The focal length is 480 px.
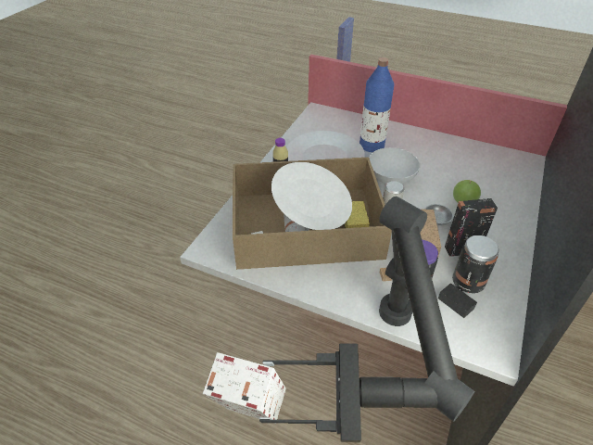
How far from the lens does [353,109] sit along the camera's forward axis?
5.996ft

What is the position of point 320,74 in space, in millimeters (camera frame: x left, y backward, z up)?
(-88, -1791, 551)

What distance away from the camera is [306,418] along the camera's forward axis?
1935 millimetres

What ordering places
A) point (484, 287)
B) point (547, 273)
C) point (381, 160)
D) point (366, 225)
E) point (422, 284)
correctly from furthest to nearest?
point (381, 160) > point (366, 225) > point (484, 287) > point (547, 273) > point (422, 284)

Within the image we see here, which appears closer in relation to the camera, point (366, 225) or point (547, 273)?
point (547, 273)

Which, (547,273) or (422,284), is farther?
(547,273)

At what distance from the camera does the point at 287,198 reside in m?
1.265

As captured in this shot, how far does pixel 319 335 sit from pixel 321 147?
96.0 cm

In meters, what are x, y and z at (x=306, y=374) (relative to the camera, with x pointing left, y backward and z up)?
(-0.042, -2.076, -0.655)

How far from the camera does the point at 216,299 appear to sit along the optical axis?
2.362 m

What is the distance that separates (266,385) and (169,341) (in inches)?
62.73

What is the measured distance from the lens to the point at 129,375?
206.9 centimetres

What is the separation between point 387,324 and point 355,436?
427mm

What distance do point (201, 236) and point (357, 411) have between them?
0.737 m

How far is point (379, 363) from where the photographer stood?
2.113 m

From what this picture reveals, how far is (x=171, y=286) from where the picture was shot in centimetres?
241.9

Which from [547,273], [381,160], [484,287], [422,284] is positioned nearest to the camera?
[422,284]

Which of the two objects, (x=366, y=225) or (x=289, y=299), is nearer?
(x=289, y=299)

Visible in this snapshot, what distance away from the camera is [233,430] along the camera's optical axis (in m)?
1.898

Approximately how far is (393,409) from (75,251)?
1812 mm

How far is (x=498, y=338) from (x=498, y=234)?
35.8 centimetres

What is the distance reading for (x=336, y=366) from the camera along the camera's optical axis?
802 millimetres

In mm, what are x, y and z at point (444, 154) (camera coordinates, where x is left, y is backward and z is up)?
(-504, -1637, 232)
